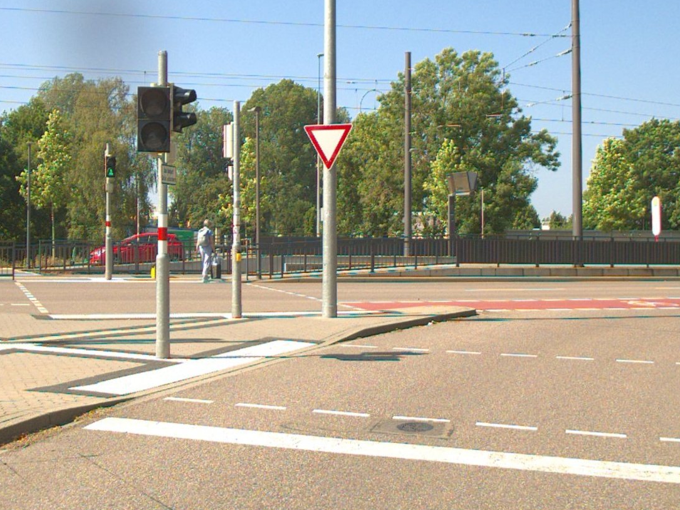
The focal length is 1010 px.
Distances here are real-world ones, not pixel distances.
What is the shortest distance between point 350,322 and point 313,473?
973cm

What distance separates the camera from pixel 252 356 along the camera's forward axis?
1239 cm

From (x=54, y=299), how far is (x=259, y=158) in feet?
135

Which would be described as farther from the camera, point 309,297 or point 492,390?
point 309,297

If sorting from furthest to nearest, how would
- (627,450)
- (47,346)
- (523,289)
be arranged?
1. (523,289)
2. (47,346)
3. (627,450)

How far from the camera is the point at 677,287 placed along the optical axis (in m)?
27.2

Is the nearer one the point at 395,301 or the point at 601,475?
the point at 601,475

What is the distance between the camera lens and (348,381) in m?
10.4

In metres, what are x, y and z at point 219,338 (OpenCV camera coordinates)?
(-1.69, 1.12, 14.12)

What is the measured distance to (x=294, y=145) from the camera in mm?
17199

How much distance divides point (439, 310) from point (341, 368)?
7163 millimetres

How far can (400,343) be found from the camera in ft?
45.9

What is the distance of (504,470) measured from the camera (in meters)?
6.77

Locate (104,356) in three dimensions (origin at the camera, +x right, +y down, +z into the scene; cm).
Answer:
(-278, 115, 1189)

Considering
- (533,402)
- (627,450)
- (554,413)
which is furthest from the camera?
(533,402)

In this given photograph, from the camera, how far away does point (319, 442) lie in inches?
294

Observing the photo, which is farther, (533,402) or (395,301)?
(395,301)

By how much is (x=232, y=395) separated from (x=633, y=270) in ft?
85.2

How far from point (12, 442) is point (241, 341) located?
6.92 m

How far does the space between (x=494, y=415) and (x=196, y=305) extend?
11.3 metres

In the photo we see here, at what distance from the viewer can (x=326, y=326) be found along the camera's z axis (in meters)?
15.4

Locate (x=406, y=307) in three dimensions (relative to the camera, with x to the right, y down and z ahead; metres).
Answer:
(1.26, 0.94, 19.27)

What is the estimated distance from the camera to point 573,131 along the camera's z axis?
33.1 meters
